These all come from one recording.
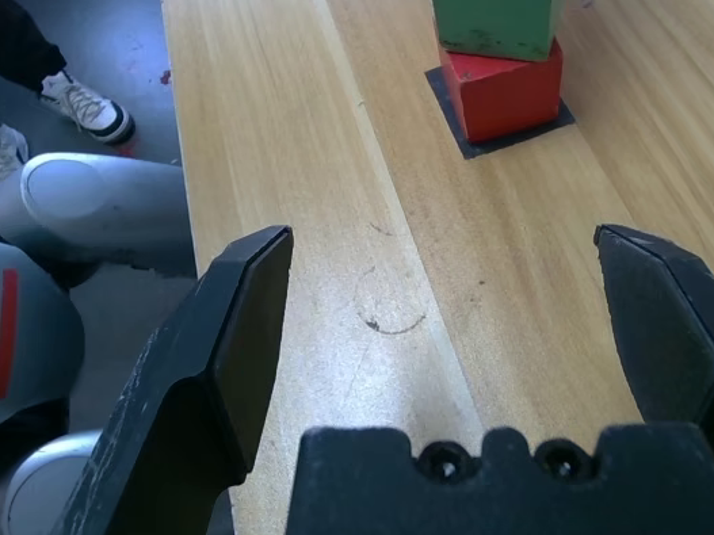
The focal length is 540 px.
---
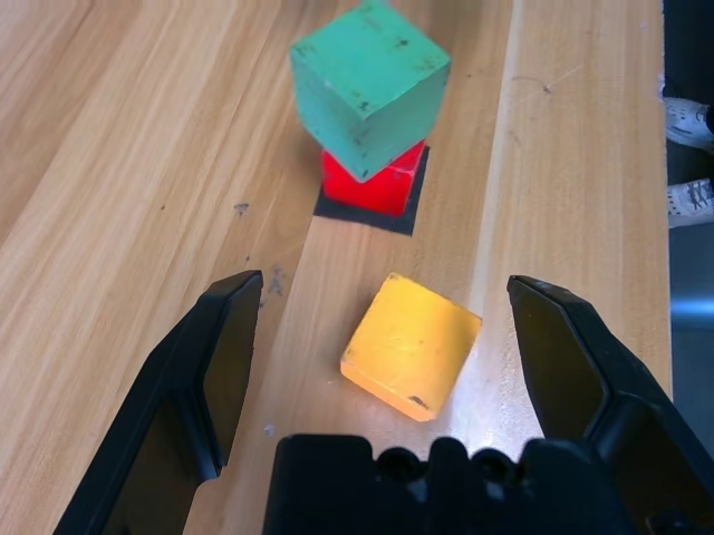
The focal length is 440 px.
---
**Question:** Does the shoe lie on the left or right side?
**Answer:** right

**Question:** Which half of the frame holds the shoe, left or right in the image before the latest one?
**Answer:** left

